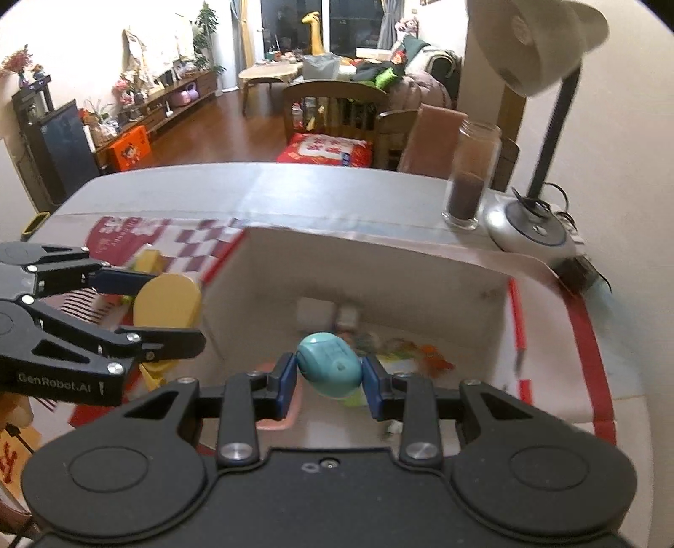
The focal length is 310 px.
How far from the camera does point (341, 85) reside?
108.8 cm

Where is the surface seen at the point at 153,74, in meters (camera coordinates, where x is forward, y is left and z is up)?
(2.511, 2.011, 2.427)

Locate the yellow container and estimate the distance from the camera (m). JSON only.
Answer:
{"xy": [168, 302], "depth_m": 0.184}

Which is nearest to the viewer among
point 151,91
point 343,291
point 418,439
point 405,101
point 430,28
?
point 418,439

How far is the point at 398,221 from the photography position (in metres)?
0.489

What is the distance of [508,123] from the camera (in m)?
1.625

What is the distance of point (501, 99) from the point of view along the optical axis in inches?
59.72

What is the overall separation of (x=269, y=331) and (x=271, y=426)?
11.9cm

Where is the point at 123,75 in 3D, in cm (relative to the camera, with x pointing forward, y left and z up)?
(214.9, 216.3, 221.5)

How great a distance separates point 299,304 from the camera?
1.066 ft

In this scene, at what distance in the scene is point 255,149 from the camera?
2.360 m

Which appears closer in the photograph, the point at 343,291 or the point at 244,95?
the point at 343,291

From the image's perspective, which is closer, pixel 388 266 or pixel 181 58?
pixel 388 266

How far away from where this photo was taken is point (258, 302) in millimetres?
373

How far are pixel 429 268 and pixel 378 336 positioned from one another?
0.280 ft

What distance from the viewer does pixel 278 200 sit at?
533 millimetres

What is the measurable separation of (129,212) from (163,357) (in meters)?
0.549

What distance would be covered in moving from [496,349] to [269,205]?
42.2 centimetres
